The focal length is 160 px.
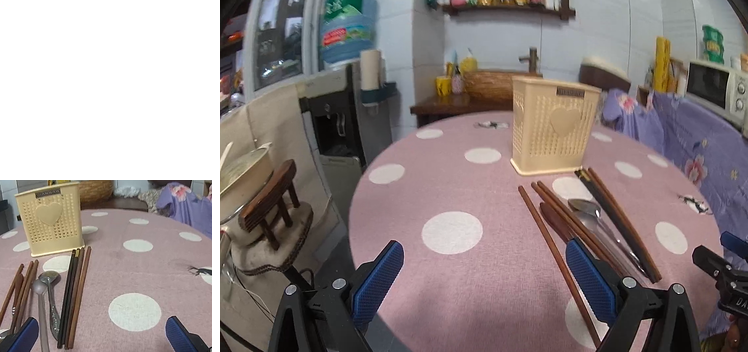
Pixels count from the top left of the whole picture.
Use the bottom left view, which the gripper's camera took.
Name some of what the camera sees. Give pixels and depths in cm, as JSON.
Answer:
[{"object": "dark chopsticks", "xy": [68, 297], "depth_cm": 22.6}, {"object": "cream utensil holder", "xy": [50, 220], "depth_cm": 31.3}, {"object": "brown chopsticks", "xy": [19, 292], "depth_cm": 23.2}]

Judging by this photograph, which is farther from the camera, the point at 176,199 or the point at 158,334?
the point at 176,199

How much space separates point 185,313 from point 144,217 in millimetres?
466

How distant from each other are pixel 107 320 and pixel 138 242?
9.70 inches

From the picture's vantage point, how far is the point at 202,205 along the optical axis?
2.106 ft

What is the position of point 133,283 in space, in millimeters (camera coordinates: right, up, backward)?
(44, -28, -253)

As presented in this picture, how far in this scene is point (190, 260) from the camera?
305 mm

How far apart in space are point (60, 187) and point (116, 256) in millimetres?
185

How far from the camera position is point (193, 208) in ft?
2.079

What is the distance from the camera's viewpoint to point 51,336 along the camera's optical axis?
17.1 cm

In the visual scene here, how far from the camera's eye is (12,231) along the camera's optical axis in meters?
0.557

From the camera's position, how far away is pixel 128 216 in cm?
60.1

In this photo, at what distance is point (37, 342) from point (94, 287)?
0.123m

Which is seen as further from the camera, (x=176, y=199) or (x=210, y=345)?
(x=176, y=199)

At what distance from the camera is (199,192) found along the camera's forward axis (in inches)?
39.02

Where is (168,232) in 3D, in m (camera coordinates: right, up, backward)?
(0.188, 0.103, -0.444)

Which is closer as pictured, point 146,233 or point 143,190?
point 146,233

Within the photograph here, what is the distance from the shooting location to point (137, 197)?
1.046m
